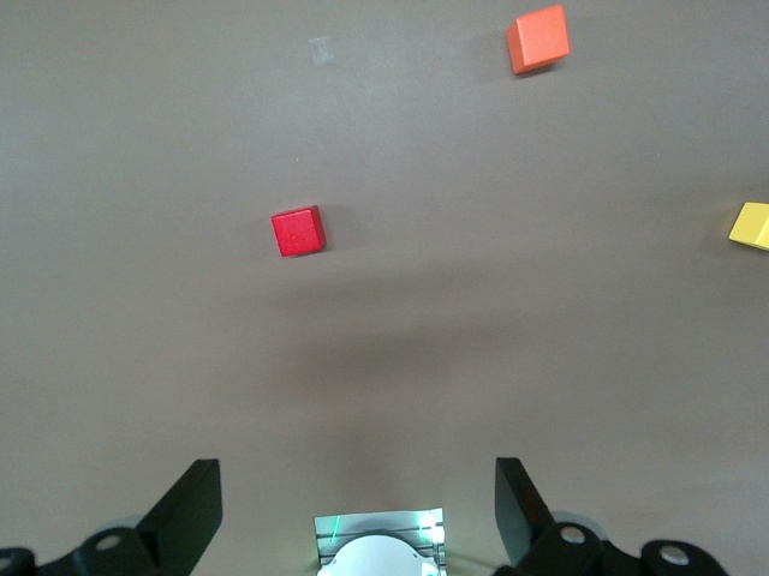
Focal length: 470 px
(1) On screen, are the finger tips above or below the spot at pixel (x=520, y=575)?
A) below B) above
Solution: B) above
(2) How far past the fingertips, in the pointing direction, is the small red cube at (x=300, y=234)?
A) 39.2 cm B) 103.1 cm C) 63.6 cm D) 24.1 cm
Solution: A) 39.2 cm
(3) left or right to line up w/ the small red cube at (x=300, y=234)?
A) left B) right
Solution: A) left
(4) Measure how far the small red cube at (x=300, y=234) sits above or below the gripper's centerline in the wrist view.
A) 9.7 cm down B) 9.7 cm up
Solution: B) 9.7 cm up
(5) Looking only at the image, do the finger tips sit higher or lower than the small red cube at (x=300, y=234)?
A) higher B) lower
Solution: B) lower
